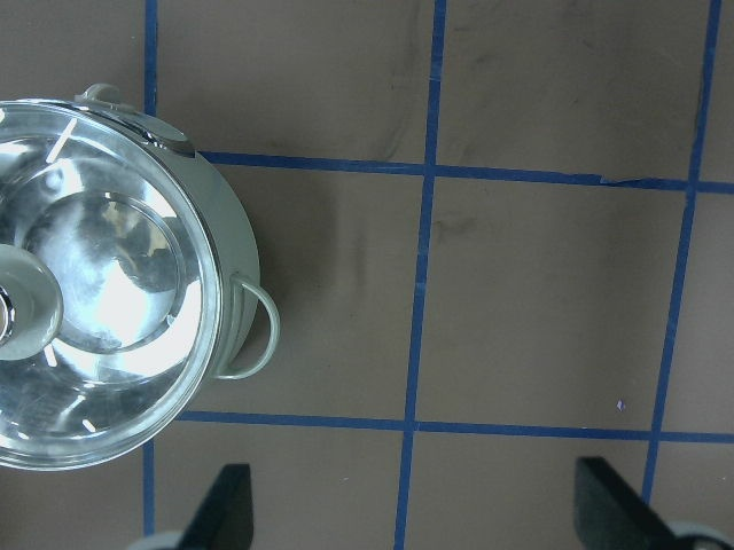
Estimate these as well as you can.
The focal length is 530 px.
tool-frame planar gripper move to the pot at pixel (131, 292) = Left 20 centimetres, up 2 centimetres.
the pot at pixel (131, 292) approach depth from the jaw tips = 26 centimetres.
